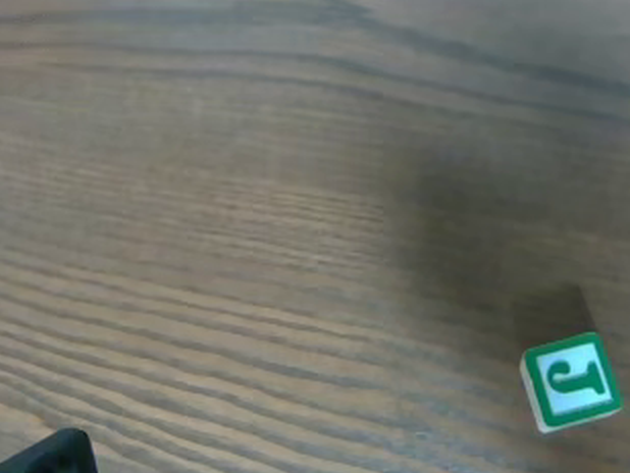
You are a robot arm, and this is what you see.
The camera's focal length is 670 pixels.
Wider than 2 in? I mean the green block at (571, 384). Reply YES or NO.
NO

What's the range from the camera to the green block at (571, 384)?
247 mm

